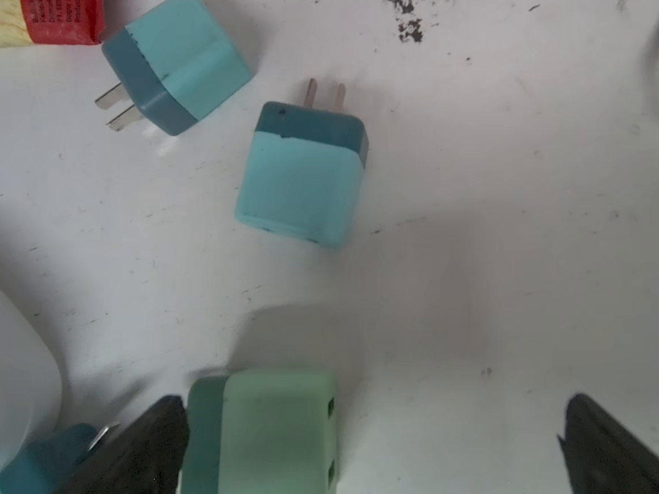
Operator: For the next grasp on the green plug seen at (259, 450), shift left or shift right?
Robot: left
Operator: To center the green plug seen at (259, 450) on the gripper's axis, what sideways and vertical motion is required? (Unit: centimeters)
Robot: left: 3.5cm, then down: 3.2cm
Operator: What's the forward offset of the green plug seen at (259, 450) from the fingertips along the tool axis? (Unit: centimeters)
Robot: ~1.1cm
